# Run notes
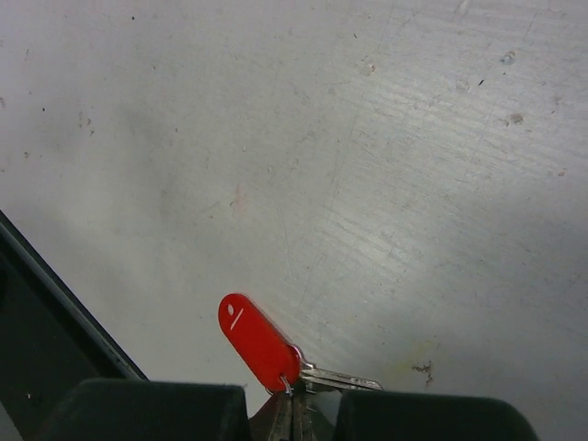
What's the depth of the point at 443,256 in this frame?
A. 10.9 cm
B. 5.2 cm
A
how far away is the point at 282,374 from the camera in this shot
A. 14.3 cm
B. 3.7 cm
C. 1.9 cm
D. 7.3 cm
A
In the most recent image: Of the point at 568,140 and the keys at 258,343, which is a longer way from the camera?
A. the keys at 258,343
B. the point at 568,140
A
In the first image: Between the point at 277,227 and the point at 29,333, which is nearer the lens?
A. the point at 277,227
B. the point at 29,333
A
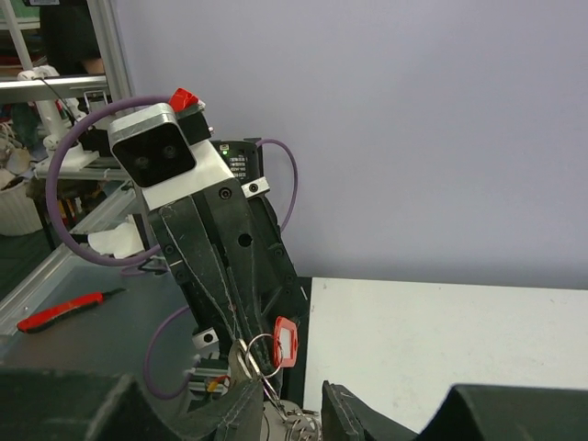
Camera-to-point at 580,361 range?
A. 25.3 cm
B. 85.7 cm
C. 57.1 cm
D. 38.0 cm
C
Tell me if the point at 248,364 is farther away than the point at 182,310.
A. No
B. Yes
A
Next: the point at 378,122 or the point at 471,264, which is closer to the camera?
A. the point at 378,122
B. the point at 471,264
A
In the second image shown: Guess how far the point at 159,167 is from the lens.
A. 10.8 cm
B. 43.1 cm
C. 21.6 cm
C
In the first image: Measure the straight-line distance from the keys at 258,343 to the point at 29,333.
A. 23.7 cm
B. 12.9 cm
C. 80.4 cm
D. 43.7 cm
A
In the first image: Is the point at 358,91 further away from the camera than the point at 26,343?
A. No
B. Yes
A
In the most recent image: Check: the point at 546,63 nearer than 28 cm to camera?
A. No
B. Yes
A
